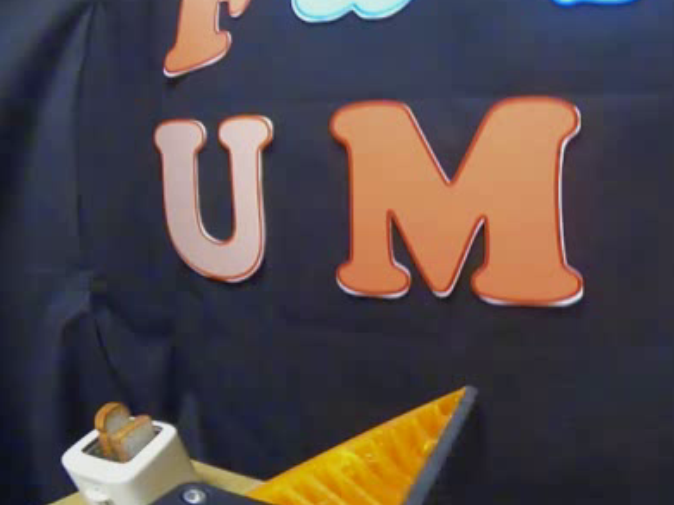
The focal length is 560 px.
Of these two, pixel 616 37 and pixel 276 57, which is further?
pixel 276 57

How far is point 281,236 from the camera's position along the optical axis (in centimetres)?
91.3

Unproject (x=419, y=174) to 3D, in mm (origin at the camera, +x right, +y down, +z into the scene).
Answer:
(114, -122, 770)

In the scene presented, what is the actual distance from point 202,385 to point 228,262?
0.316m

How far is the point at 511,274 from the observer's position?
72.9cm

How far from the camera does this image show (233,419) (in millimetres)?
1079

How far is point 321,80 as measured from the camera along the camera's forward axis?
0.844m

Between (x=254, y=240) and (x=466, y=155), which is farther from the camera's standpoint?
(x=254, y=240)

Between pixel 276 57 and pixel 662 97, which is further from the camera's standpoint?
pixel 276 57

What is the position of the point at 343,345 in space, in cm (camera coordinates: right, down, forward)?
(0.2, 16.4, 89.1)

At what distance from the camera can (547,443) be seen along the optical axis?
0.756 metres

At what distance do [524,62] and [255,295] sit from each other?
60.6 cm

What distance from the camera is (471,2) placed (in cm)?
71.3

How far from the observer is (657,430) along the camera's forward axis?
0.673 meters

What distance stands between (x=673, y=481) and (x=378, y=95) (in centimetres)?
78.5

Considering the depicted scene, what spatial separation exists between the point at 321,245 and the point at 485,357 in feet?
1.001

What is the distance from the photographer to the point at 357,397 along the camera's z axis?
0.901m

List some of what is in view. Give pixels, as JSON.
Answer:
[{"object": "white toaster", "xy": [124, 471]}]
